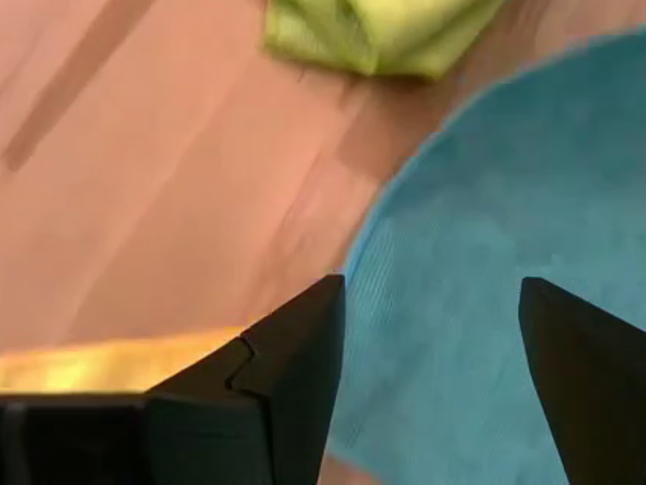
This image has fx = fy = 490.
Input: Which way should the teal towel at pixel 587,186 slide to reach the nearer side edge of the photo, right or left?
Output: Right.
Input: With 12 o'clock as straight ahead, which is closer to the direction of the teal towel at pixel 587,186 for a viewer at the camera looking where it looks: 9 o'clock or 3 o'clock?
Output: 3 o'clock.
